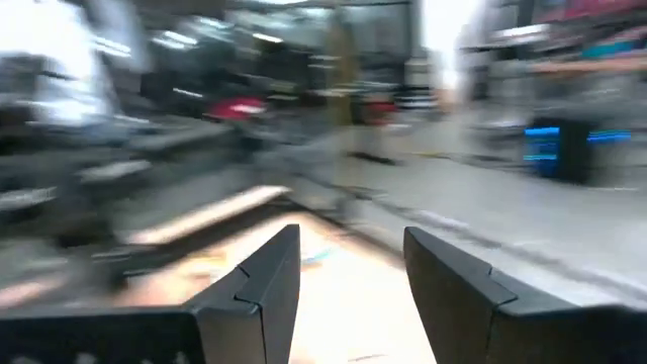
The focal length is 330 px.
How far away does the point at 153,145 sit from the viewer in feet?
2.932

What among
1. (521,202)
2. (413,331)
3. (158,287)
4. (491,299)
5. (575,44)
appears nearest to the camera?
(491,299)

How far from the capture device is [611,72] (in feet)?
8.018

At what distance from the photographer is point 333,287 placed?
46.9cm

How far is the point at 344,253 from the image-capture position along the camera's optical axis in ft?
1.778

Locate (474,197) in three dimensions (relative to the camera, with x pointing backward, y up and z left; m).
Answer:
(-2.503, -0.130, -1.110)

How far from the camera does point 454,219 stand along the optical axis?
2245mm

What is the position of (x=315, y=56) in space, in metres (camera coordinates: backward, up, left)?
(-2.433, 0.930, 0.105)

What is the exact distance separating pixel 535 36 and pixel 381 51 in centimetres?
180.9

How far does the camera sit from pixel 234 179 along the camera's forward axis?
3.296m

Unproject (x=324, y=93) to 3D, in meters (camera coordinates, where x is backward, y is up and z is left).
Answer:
(-2.538, 0.677, 0.047)

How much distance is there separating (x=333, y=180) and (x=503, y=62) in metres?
2.132

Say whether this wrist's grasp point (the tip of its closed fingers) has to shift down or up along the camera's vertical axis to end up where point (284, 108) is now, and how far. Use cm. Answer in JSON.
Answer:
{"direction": "up", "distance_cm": 53.3}

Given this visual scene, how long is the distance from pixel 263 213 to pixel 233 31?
123.56 inches

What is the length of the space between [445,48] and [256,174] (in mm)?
2813

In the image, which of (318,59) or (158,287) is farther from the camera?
(318,59)

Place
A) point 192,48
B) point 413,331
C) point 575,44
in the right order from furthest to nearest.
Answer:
1. point 192,48
2. point 575,44
3. point 413,331

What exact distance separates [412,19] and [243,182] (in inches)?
118.33

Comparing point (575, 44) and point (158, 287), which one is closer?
point (158, 287)

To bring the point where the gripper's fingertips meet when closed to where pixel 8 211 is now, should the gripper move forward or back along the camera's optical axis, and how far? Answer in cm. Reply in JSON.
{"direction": "forward", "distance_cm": 13.4}

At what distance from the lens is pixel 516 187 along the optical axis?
258.3 cm

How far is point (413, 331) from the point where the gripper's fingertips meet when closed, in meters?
0.325

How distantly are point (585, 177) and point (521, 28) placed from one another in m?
1.560

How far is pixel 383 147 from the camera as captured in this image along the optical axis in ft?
12.744

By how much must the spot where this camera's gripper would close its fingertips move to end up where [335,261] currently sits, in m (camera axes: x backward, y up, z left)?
(-0.416, -0.111, 0.002)

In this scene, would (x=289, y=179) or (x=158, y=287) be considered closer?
(x=158, y=287)

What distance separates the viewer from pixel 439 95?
4.338 meters
